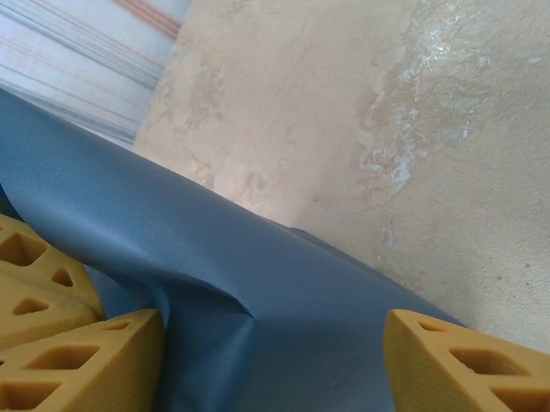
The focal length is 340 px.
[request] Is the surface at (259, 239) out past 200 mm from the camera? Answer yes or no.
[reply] No.
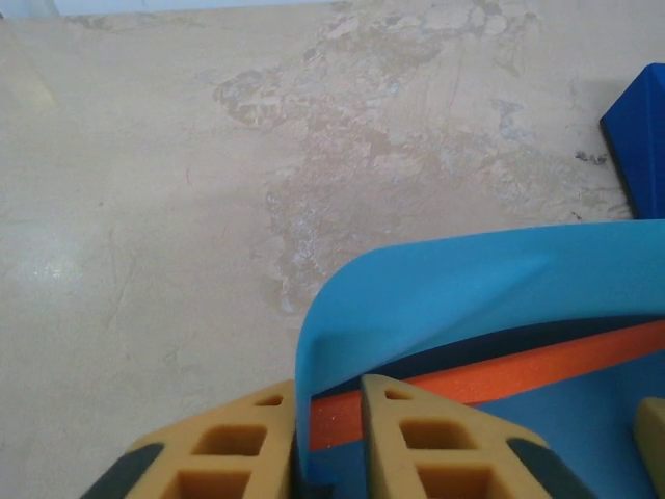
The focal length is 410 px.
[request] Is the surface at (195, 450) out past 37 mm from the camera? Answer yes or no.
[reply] Yes.
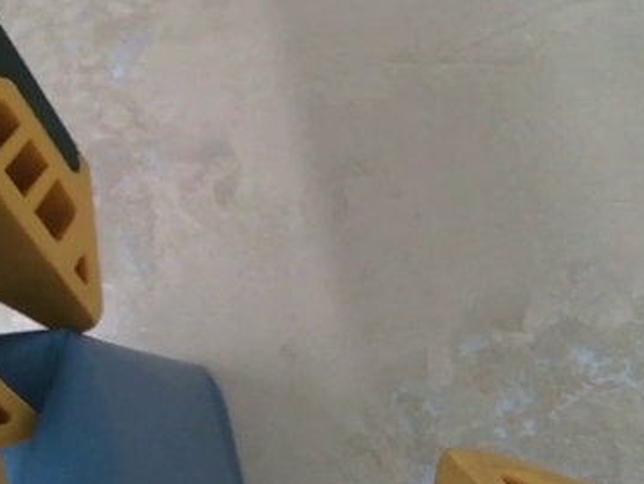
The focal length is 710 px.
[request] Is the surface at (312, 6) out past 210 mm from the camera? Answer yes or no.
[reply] Yes.
